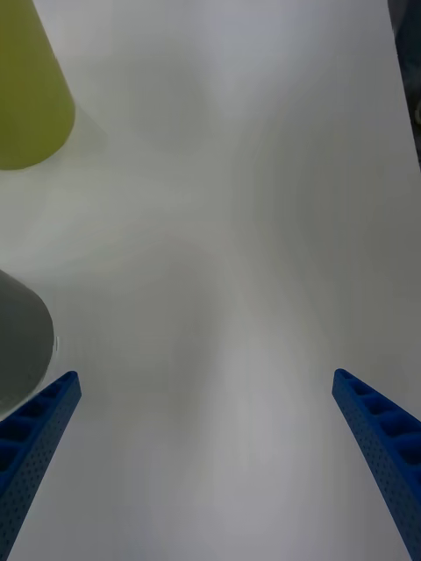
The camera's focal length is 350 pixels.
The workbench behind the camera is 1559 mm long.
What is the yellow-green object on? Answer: The yellow-green object is on a white surface.
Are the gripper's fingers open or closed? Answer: The gripper's fingers are open.
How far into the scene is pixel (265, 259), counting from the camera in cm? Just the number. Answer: 40.6
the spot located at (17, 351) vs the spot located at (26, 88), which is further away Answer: spot located at (26, 88)
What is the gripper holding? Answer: Nothing
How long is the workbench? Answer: The workbench is 1559 mm long.
